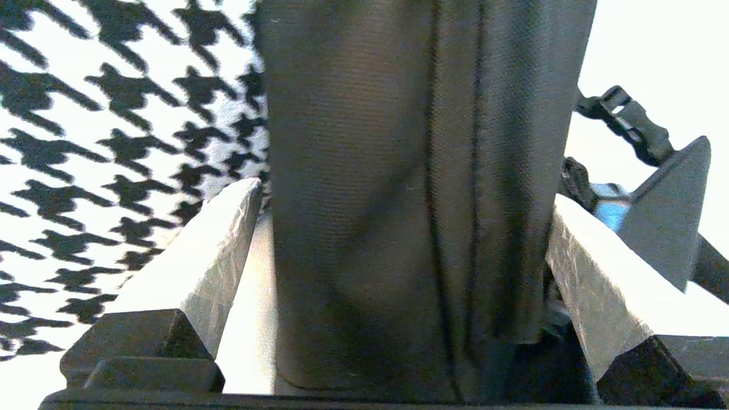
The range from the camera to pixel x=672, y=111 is 34 centimetres.
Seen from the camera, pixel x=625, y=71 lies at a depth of 34 centimetres.
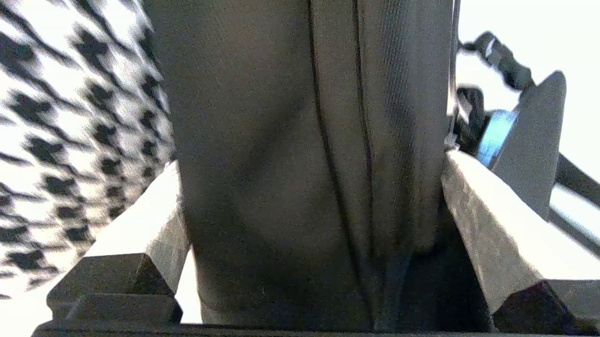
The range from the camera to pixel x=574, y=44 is 33 centimetres.
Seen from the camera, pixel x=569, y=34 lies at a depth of 33 centimetres.
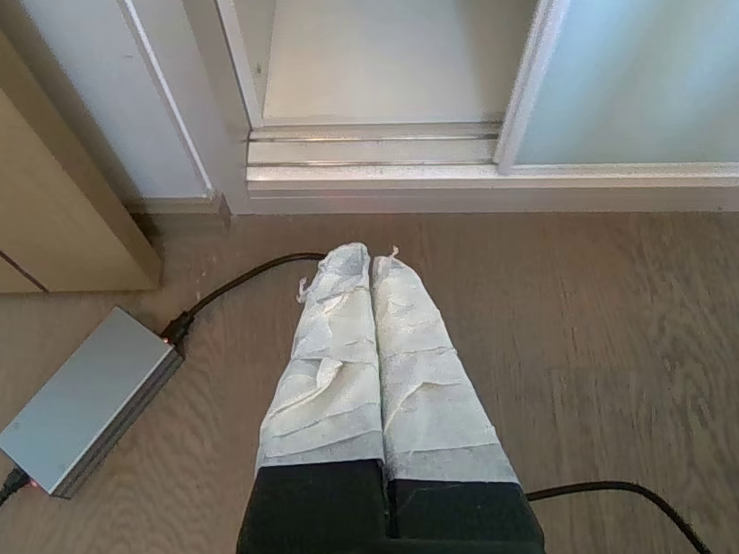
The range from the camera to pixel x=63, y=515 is 64 centimetres.
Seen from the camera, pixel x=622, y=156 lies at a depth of 76 centimetres.
